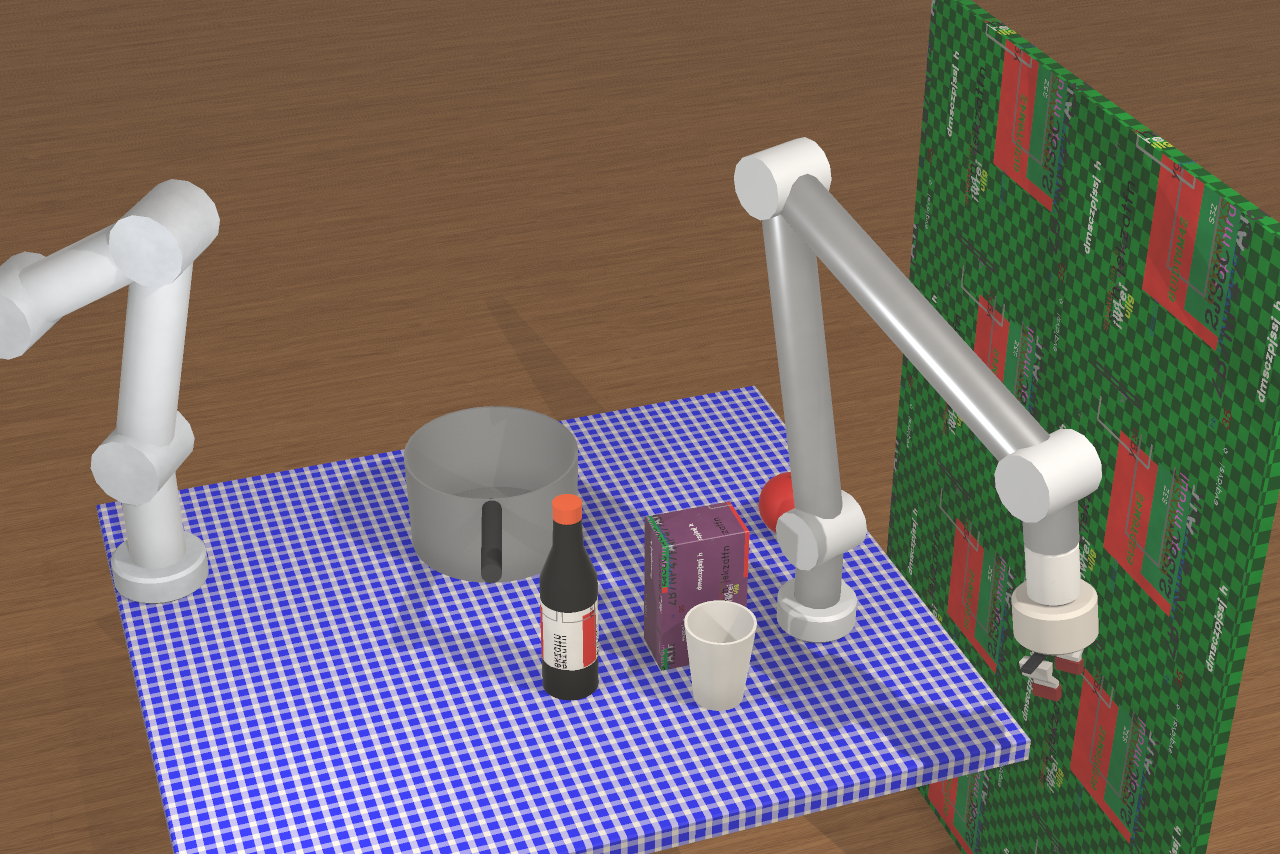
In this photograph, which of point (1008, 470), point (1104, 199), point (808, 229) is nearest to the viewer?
point (1008, 470)

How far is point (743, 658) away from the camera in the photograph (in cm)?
209.6

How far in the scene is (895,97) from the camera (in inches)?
203.37

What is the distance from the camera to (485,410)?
7.956 feet

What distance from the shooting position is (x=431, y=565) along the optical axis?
234.2 centimetres

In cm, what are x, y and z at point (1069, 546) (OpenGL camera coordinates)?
(39.6, -11.0, -188.5)

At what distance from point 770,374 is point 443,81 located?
166.1 cm

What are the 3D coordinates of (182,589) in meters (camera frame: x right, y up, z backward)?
(-0.512, -0.182, -2.284)

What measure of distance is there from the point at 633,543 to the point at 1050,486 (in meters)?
0.676

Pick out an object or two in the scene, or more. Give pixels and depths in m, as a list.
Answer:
- box (690,572): 2.129 m
- cup (719,652): 2.078 m

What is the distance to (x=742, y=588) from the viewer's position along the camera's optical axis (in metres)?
2.163

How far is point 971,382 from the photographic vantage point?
1.899 meters

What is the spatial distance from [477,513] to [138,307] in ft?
1.426

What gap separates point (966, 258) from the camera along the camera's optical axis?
2.535 metres

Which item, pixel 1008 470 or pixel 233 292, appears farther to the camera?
pixel 233 292

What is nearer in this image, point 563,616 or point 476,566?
point 563,616

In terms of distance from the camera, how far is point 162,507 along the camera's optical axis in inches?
88.46

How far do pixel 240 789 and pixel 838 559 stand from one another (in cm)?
67.0
